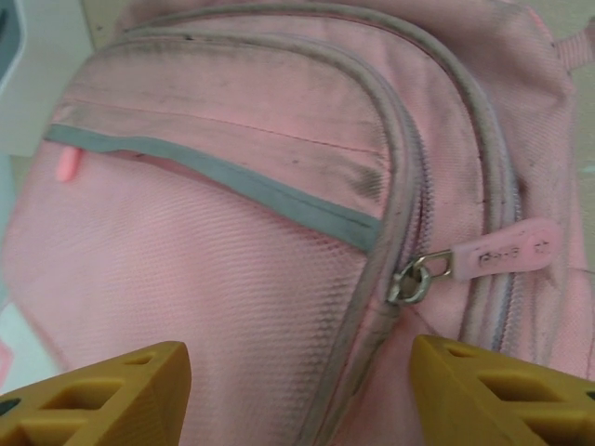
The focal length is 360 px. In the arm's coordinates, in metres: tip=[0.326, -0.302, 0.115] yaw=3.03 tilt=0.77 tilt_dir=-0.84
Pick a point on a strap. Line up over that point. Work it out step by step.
Strap: at (575, 50)
Spot straight below the gripper: (304, 349)
Offset right in the picture ≈ 0.062 m
Offset up in the picture ≈ 0.102 m
Picture right, in the arm's axes = (cos(yaw), sin(yaw)) = (cos(3.03), sin(3.03)) = (-0.994, 0.111)
Picture up, in the arm's axes = (-sin(yaw), cos(yaw)) = (-0.111, -0.994)
Move = offset right × picture right + offset up × picture up = 0.062 × (-0.994, 0.111) + 0.102 × (-0.111, -0.994) = (-0.073, -0.095) m
New position = tip + move = (0.326, -0.302) + (-0.073, -0.095) = (0.253, -0.397) m
Distance to move = √((-0.073)² + (-0.095)²) = 0.120 m
Lined up to begin with (within 0.02 m)? 0.120 ≥ 0.02, so no
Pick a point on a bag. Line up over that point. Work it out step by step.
Bag: at (354, 143)
Spot straight below the gripper: (304, 349)
Offset right in the picture ≈ 0.007 m
Offset up in the picture ≈ 0.057 m
Picture right, in the arm's axes = (cos(yaw), sin(yaw)) = (cos(3.03), sin(3.03)) = (-0.994, 0.111)
Picture up, in the arm's axes = (-sin(yaw), cos(yaw)) = (-0.111, -0.994)
Move = offset right × picture right + offset up × picture up = 0.007 × (-0.994, 0.111) + 0.057 × (-0.111, -0.994) = (-0.013, -0.056) m
New position = tip + move = (0.326, -0.302) + (-0.013, -0.056) = (0.313, -0.358) m
Distance to move = √((-0.013)² + (-0.056)²) = 0.057 m
Lined up to begin with (within 0.02 m)? 0.057 ≥ 0.02, so no
